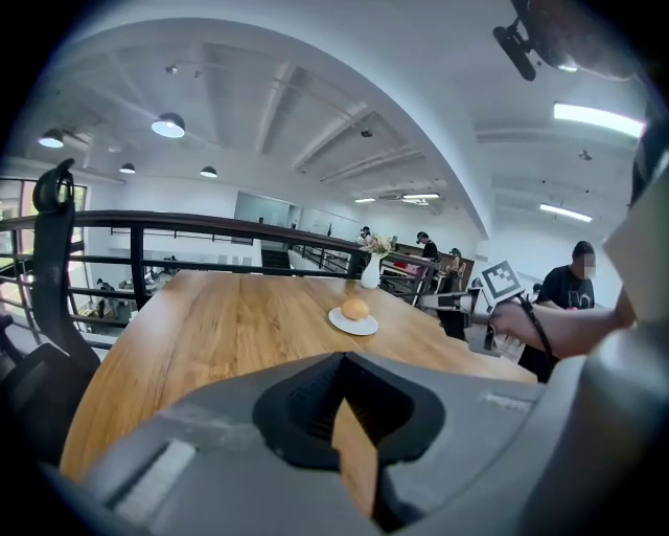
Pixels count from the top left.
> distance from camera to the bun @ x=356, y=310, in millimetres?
453 mm
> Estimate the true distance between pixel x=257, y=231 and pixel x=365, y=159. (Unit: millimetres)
4559 mm
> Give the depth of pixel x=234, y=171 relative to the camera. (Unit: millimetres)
4382 mm
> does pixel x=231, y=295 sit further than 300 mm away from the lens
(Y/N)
Y
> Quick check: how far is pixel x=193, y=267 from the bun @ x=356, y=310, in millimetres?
744 mm
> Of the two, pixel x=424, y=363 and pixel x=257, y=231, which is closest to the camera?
pixel x=424, y=363
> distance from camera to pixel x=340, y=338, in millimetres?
379 mm
